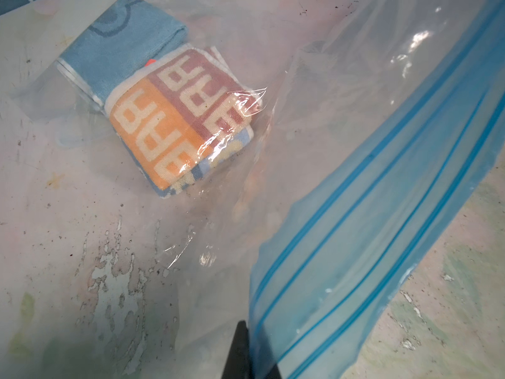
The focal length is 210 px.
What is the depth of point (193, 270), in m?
0.209
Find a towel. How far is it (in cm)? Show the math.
Position in the image: (181, 109)
Edge pixels: (130, 152), (235, 77)
Apparent span = √((235 - 130)² + (152 - 77)²) = 129 px
True span ≈ 11.4 cm
Depth = focal length · true span / apparent span = 210 · 11.4 / 129 = 18.6 cm
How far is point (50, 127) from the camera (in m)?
0.270
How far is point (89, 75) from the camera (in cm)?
21.4
